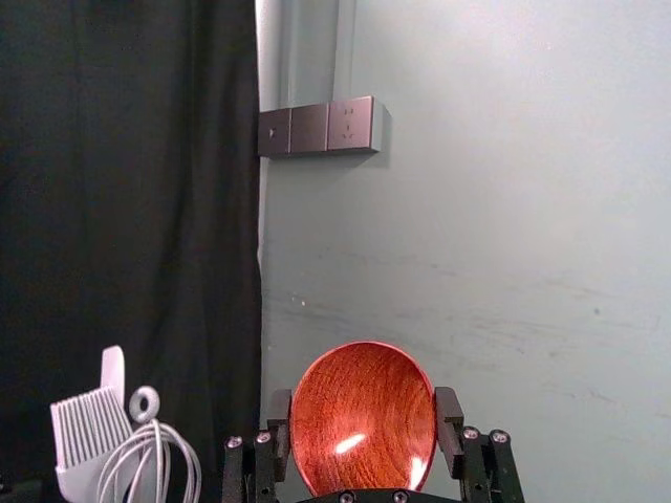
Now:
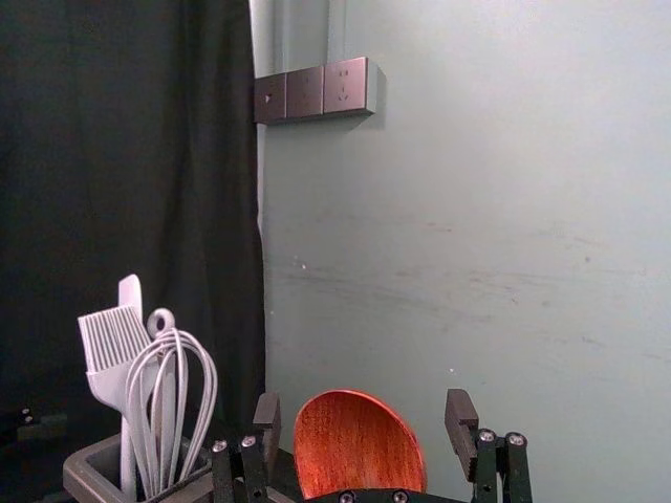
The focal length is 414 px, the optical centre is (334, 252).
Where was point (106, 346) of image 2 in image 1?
[79, 438]
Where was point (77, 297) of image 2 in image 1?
[68, 330]
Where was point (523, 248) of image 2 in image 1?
[530, 296]
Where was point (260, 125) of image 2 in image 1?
[263, 158]
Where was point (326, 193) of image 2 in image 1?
[328, 229]
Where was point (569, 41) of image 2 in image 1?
[578, 89]
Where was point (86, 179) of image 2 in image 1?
[84, 211]
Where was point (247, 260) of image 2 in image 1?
[246, 294]
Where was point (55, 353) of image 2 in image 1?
[42, 389]
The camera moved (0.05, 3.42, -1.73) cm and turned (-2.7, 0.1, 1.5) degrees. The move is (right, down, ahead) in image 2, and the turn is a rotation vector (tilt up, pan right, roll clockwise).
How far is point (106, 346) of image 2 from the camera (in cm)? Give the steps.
Same point in image 1: (79, 438)
Lens distortion: small
Without the rotation = (79, 438) rotated by (2.7, -0.1, -1.5) degrees = (88, 422)
Parallax in y = 422 - 346 = 76 px
Pixels from centre = 422 - 252 = 170 px
Depth = (focal length * move down - pixels from centre * move ahead) / parallax = (414 * 3.42 - 170 * (-1.73)) / 76 = (1415.88 - (-294.1)) / 76 = 1709.98 / 76 = 22.5 cm
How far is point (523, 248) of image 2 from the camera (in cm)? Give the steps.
Same point in image 1: (530, 296)
Lens distortion: small
Without the rotation = (530, 296) rotated by (2.7, -0.1, -1.5) degrees = (529, 271)
Parallax in y = 271 - 248 = 23 px
Pixels from centre = 271 - 252 = 19 px
Depth = (focal length * move down - pixels from centre * move ahead) / parallax = (414 * 3.42 - 19 * (-1.73)) / 23 = (1415.88 - (-32.87)) / 23 = 1448.75 / 23 = 63.0 cm
